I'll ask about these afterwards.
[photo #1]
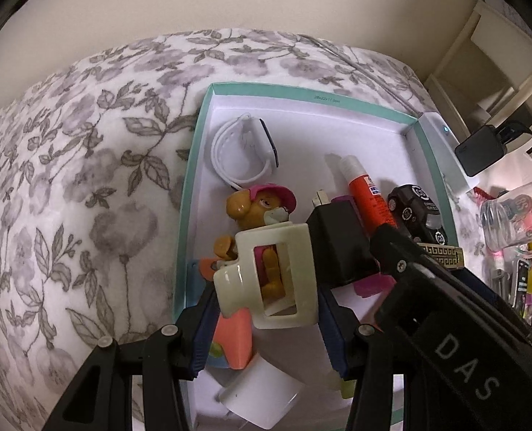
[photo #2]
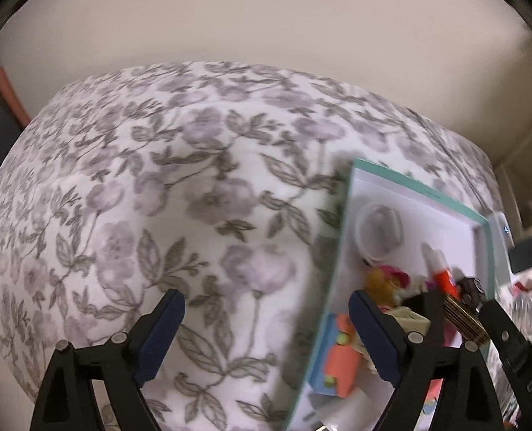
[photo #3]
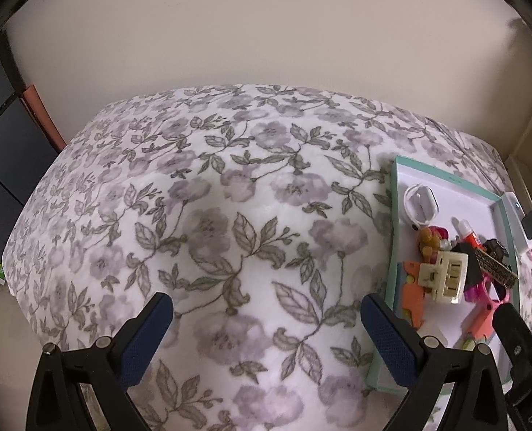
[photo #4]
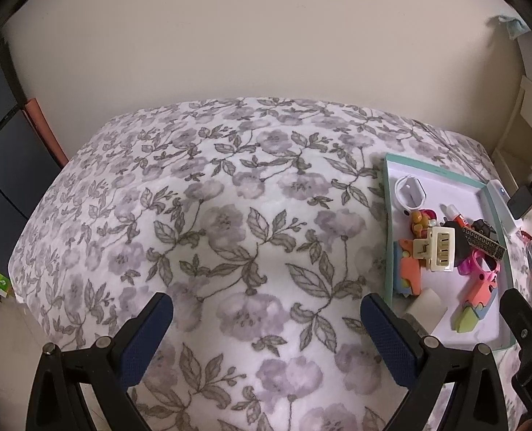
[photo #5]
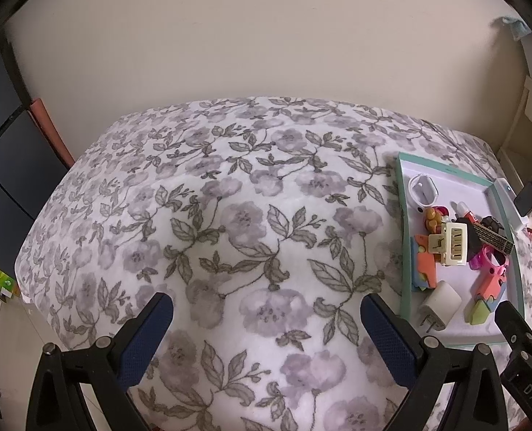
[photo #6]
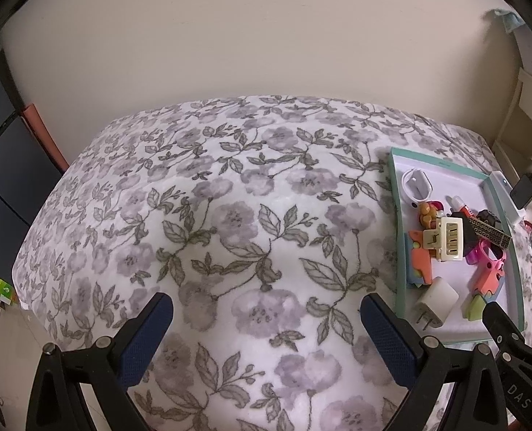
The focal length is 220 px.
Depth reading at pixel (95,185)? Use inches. 16.5
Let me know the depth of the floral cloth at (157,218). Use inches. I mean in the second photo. 8.4
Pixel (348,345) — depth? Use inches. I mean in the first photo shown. 2.6
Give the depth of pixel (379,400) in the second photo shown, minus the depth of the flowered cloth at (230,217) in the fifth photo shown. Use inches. -6.9
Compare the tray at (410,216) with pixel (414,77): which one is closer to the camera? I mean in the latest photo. tray at (410,216)
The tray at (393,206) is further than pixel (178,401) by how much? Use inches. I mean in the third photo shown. 3.2
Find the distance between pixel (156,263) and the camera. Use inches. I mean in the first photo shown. 5.8
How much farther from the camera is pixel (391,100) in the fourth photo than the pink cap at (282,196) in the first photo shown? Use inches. 11.6
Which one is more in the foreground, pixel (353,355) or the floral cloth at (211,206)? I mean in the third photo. pixel (353,355)
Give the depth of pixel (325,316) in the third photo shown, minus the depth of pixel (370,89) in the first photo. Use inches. -2.0
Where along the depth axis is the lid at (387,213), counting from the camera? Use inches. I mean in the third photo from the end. 10.1
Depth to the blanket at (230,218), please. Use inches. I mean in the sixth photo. 11.9
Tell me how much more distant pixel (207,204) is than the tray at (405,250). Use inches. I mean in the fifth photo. 3.8
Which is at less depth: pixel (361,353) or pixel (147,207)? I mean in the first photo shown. pixel (361,353)
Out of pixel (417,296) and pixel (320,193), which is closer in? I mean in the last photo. pixel (417,296)
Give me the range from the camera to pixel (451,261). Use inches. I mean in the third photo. 6.1
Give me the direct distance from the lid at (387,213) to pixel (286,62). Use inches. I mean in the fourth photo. 16.8
